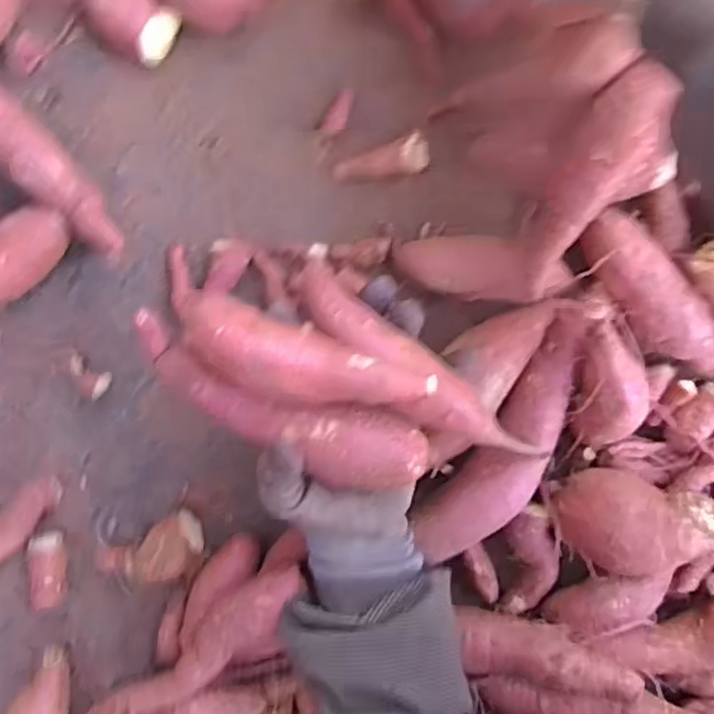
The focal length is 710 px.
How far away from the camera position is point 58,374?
526mm

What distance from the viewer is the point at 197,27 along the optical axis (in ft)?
1.58

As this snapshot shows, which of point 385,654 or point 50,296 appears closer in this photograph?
point 385,654

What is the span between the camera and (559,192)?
44.2 centimetres

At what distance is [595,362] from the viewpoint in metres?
0.46

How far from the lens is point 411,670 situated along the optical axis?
40.9 cm

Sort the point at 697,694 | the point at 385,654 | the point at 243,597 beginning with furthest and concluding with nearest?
the point at 697,694 > the point at 243,597 > the point at 385,654

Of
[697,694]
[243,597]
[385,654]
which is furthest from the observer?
[697,694]

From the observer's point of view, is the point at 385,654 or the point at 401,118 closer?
the point at 385,654

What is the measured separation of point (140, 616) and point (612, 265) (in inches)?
16.64

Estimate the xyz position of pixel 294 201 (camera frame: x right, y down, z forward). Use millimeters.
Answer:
(-47, -116, 524)

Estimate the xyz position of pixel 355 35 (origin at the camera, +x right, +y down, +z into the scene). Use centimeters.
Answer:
(-0.1, -23.1, 50.0)

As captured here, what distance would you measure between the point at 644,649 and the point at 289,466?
293 mm

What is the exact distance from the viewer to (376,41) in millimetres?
501

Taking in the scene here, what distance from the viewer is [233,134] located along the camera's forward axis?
1.688 feet

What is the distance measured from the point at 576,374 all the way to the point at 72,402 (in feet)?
1.20

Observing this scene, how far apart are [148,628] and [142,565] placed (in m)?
0.06

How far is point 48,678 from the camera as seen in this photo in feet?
1.73

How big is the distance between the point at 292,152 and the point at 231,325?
7.79 inches

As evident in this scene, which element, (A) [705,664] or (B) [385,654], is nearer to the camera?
(B) [385,654]

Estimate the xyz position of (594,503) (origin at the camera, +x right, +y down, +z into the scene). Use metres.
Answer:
(0.154, 0.095, 0.475)

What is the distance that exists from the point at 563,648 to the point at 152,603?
291mm

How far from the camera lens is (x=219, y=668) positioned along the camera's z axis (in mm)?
488
